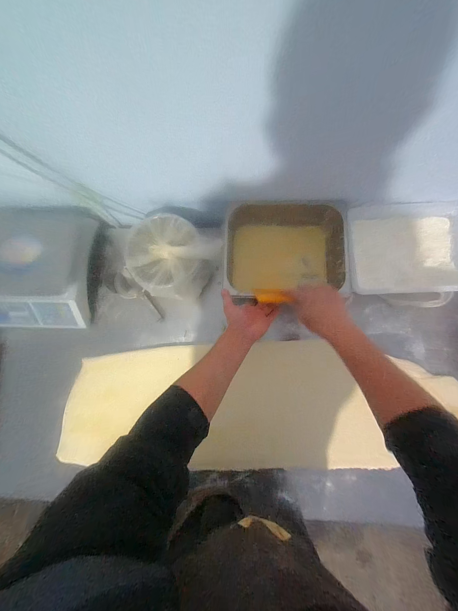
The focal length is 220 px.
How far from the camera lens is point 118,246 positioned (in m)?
0.720

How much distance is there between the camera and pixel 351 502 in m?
0.556

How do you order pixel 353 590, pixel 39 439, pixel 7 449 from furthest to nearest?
pixel 353 590 > pixel 39 439 > pixel 7 449

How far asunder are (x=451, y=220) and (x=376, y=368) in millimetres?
544

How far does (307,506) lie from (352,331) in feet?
1.615

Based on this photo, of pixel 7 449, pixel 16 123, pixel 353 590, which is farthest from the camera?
pixel 353 590

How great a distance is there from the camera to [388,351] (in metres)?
0.634

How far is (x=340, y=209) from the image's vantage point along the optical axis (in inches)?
22.34

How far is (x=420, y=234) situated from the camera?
0.617 m

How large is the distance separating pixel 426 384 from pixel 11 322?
1.163 meters

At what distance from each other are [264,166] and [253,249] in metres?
0.216

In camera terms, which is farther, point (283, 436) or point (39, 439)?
point (39, 439)

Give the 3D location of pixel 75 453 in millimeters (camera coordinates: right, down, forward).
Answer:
(-431, 414, 625)

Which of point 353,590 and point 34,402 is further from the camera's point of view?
point 353,590

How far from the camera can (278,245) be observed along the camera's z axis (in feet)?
2.196

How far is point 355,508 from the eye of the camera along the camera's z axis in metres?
0.546

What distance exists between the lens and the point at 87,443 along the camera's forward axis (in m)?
0.632

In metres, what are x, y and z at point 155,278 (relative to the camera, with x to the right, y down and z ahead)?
(-0.189, -0.068, 0.571)

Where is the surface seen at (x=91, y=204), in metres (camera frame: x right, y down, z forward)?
(-0.378, -0.276, 0.609)

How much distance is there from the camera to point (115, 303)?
0.679 m

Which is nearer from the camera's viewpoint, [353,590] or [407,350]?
[407,350]

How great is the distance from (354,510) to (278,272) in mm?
641

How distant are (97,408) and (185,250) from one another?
0.525 m
